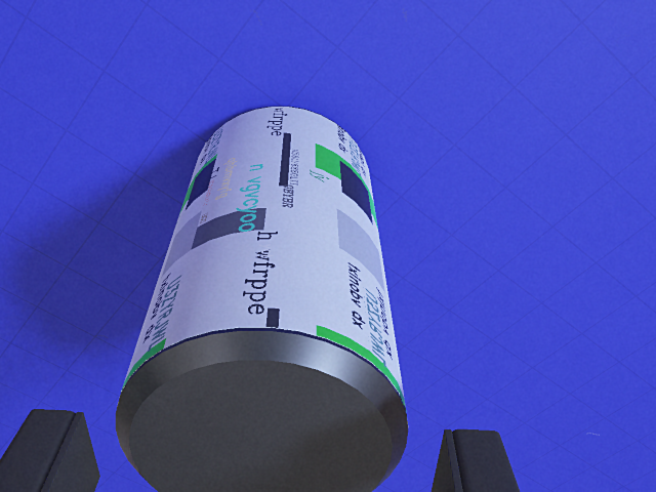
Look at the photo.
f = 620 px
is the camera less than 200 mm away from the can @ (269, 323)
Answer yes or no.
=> Yes
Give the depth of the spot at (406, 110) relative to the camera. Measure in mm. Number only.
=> 222
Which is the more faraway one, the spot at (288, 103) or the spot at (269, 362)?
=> spot at (288, 103)
